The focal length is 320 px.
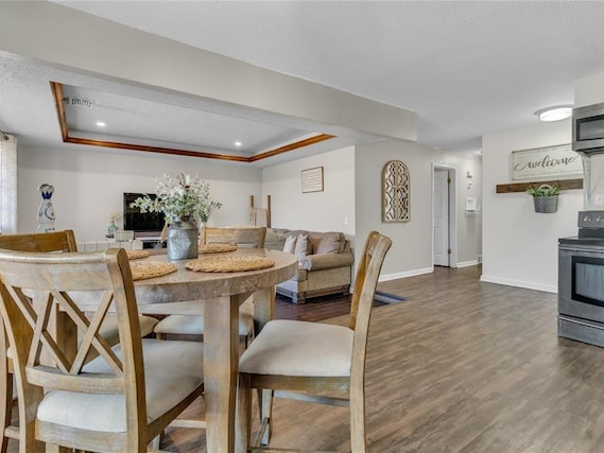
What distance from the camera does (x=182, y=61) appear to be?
2.46m

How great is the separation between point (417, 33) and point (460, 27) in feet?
0.94

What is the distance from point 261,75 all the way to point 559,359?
342cm

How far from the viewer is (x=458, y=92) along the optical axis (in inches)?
134

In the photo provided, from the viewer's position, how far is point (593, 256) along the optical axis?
8.93 ft

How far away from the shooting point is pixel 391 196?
5394mm

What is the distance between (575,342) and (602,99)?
228cm

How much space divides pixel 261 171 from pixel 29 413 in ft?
21.8

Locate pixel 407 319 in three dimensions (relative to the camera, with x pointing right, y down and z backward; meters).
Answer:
(1.13, 1.00, -3.39)

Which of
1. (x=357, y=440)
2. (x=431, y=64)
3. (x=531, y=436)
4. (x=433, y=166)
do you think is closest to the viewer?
(x=357, y=440)

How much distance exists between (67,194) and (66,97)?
7.61 ft

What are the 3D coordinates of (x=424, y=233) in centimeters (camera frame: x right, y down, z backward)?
(230, 14, -593)

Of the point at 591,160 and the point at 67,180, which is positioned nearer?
the point at 591,160

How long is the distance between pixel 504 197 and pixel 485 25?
3431 mm

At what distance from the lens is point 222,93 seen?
105 inches

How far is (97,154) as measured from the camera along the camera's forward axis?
18.0 feet

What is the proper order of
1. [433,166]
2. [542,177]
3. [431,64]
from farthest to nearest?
[433,166]
[542,177]
[431,64]

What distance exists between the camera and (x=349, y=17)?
2123 mm

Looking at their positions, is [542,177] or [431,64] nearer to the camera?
[431,64]

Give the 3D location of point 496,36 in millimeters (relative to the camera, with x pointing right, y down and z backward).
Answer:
(1454, -1422, -2356)

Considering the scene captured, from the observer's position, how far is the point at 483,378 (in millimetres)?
2199

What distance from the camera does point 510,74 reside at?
3.00m
